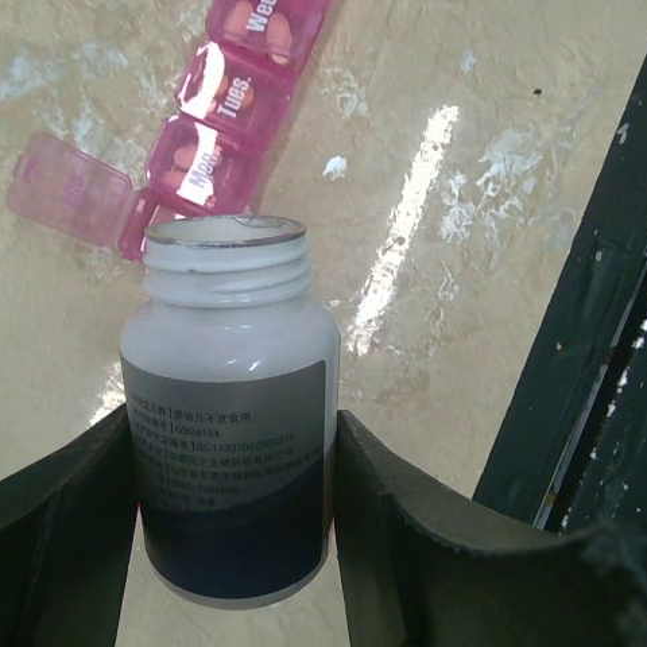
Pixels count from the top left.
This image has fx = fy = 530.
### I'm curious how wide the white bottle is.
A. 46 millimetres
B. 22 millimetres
A

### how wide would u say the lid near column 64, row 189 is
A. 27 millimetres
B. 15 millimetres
A

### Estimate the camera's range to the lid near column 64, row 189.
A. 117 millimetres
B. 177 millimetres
B

